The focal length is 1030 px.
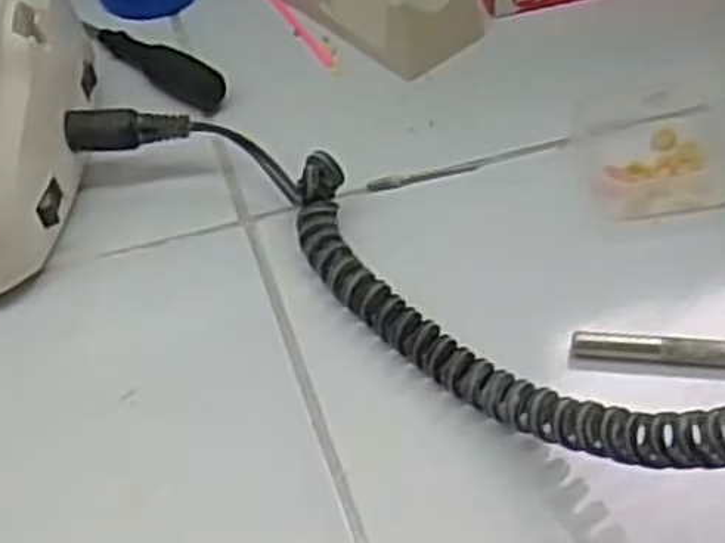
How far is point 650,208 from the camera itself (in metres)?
0.385

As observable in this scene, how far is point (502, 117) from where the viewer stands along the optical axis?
0.422m

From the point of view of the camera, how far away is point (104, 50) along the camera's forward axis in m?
0.459

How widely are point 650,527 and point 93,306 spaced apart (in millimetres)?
204

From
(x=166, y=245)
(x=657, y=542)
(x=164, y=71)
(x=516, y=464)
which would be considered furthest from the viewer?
(x=164, y=71)

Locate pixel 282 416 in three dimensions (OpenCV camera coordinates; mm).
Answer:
(-26, 48, 334)

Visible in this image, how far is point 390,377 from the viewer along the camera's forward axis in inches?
13.43

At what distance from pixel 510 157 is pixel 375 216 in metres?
0.061

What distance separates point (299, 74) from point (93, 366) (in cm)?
16.8

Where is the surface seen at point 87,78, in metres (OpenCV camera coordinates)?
(-0.112, -0.078, 0.420)

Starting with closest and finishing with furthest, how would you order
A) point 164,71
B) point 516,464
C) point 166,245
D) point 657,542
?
1. point 657,542
2. point 516,464
3. point 166,245
4. point 164,71

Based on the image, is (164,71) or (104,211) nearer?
(104,211)

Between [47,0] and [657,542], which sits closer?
[657,542]

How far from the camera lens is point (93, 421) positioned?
0.336 meters

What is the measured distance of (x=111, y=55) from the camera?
1.505 feet

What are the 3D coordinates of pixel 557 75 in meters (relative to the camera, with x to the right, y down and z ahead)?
(0.082, -0.082, 0.439)

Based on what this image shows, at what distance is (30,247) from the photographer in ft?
1.183

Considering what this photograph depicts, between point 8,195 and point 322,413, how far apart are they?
5.18 inches

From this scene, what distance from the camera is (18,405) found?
1.119 ft

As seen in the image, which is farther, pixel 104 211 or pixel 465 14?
pixel 465 14

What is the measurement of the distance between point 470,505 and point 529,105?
0.186m

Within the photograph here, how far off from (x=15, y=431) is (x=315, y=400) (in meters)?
0.100

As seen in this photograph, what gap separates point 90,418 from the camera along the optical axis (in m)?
0.337
